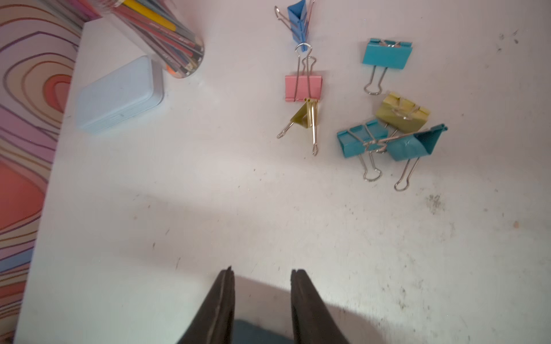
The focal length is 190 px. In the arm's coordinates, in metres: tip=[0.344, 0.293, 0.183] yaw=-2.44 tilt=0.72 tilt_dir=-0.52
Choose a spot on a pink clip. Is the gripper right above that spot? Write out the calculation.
Pink clip: at (289, 84)
Where the gripper would land: (304, 239)
Gap right in the image ~ -0.014 m
Gap up in the image ~ 0.204 m
Image right, in the arm's axes = (cos(yaw), sin(yaw)) = (cos(-2.44), sin(-2.44)) = (-0.764, -0.645)
Image up, in the arm's axes = (-sin(yaw), cos(yaw)) = (0.645, -0.764)
Move = gap right * image right + gap up * image up = -0.014 * (-0.764, -0.645) + 0.204 * (0.645, -0.764) = (0.142, -0.147) m
Goal = tip + move = (0.344, 0.293) + (0.142, -0.147) = (0.486, 0.146) m
Distance to move = sqrt(0.142**2 + (-0.147)**2) = 0.204 m
Lined up (within 0.02 m)? 0.204 >= 0.02, so no
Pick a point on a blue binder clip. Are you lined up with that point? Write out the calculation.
Blue binder clip: at (387, 53)
Where the gripper would land: (304, 239)
Gap right in the image ~ 0.112 m
Gap up in the image ~ 0.217 m
Image right, in the arm's axes = (cos(yaw), sin(yaw)) = (cos(-2.44), sin(-2.44)) = (-0.764, -0.645)
Image up, in the arm's axes = (-sin(yaw), cos(yaw)) = (0.645, -0.764)
Move = gap right * image right + gap up * image up = 0.112 * (-0.764, -0.645) + 0.217 * (0.645, -0.764) = (0.054, -0.238) m
Goal = tip + move = (0.344, 0.293) + (0.054, -0.238) = (0.398, 0.055) m
Distance to move = sqrt(0.054**2 + (-0.238)**2) = 0.244 m
Lined up (within 0.02 m)? 0.244 >= 0.02, so no
